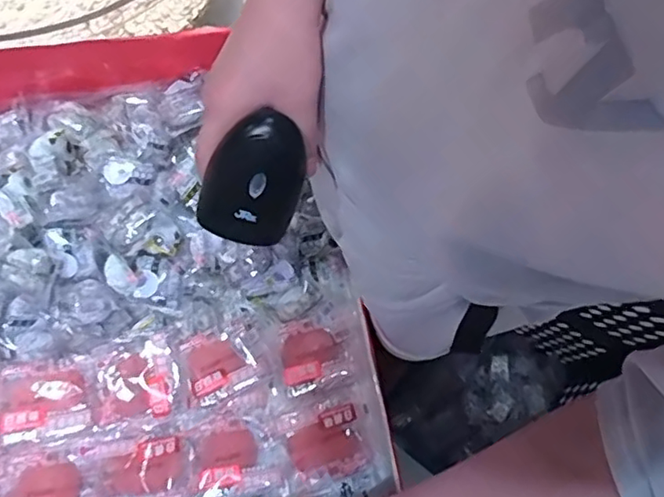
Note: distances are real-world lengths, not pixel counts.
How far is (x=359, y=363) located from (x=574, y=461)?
262 millimetres

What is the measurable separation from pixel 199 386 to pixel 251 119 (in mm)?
291

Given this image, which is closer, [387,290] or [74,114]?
[387,290]

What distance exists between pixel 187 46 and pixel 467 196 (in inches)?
15.35

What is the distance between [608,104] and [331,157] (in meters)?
0.245

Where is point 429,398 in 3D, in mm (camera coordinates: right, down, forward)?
(221, 338, 1352)

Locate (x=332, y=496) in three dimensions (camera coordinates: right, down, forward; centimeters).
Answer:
(0.0, 22.2, 54.4)

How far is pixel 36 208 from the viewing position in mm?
563

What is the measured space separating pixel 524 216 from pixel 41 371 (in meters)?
0.475

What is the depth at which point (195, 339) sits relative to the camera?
1.939 ft

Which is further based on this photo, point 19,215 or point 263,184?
point 19,215

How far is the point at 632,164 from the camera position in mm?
211

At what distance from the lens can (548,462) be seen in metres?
0.378

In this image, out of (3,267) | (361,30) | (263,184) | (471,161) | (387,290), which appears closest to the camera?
(471,161)

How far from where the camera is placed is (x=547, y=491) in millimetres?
365

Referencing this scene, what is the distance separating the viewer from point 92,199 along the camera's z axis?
58.3 cm

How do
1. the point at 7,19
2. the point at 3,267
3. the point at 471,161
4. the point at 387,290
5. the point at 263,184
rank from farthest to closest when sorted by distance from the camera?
the point at 7,19
the point at 3,267
the point at 387,290
the point at 263,184
the point at 471,161

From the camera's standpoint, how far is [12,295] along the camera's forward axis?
590 mm

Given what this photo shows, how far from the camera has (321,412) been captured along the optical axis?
558 mm

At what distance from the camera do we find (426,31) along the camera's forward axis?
0.938 feet

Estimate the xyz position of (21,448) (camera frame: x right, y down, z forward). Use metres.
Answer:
(-0.276, 0.177, 0.547)

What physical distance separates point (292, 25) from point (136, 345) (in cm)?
35.3

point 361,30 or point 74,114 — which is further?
point 74,114
